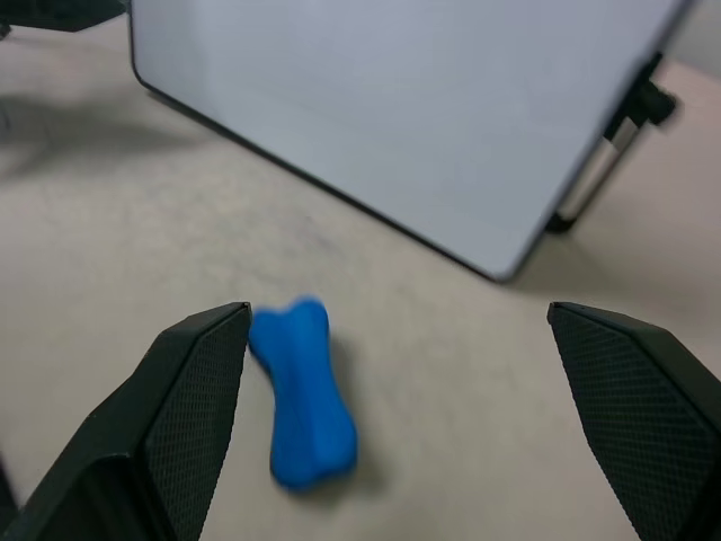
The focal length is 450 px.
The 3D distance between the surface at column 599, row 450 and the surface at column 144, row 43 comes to 14 in.
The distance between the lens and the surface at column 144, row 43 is 12 in.
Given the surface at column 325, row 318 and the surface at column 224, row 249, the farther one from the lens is the surface at column 224, row 249.
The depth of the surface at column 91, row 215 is 9 in.
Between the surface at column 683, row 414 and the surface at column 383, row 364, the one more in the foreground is the surface at column 683, row 414.
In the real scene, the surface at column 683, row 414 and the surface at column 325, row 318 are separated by 6 in, point to point.
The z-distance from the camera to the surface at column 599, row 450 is 3 in.
